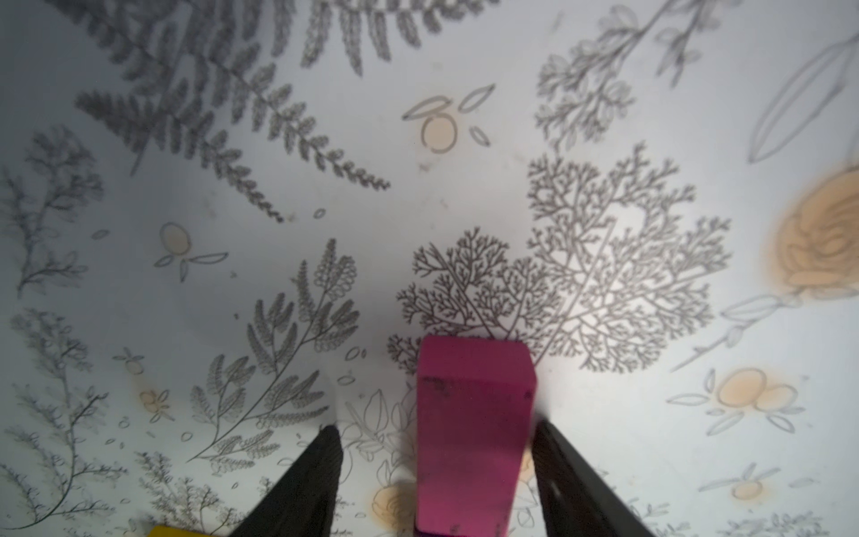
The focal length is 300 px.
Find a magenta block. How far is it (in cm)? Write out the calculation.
Location: (475, 375)
Edges: (417, 434), (527, 441)
Size in the image = sqrt((527 - 417)^2 + (441 - 434)^2) = 110 px
Actual size ≈ 2.8 cm
Distance from the camera = focal length * actual size / size in the image = 300 * 2.8 / 110 = 7.6 cm
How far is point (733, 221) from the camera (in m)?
0.065
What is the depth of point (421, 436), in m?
0.079
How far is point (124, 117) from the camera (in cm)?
6.8
